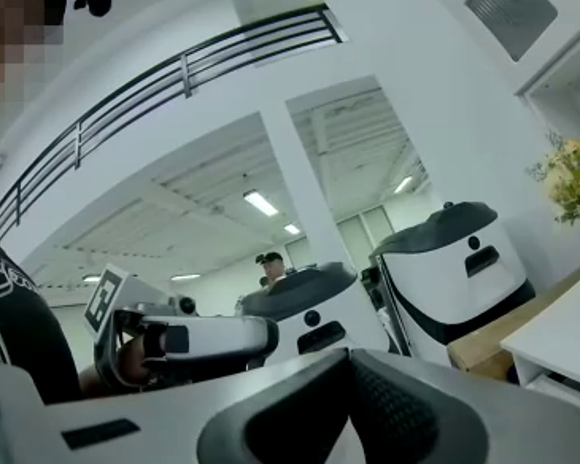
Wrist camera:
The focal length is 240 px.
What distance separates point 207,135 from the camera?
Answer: Approx. 1.94 m
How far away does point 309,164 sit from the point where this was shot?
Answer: Approx. 1.71 m
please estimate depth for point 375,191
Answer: Approx. 4.60 m
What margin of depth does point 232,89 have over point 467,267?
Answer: Approx. 1.18 m
